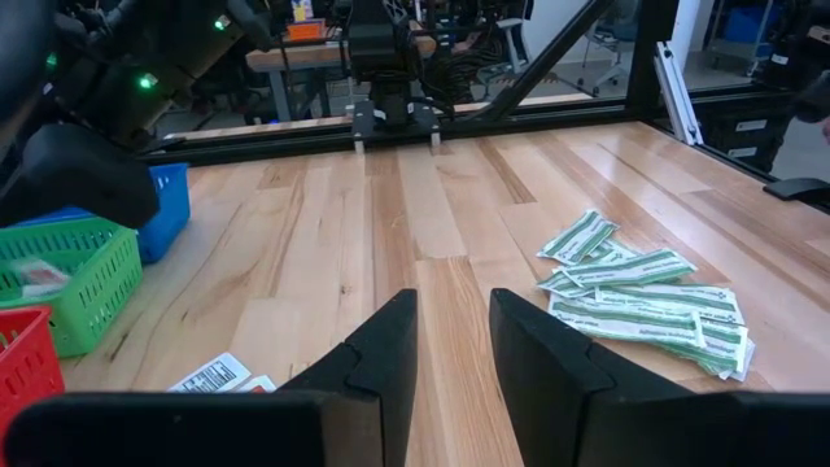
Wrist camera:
Input: Gripper needs to go left or right to reach the green bin seen at x=82, y=305? Format: JSON
Output: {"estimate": "left"}
Input: Please estimate how far the green bin seen at x=82, y=305 lies ahead of the gripper tips along its pointing axis. [cm] Format: JSON
Output: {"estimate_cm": 13.6}
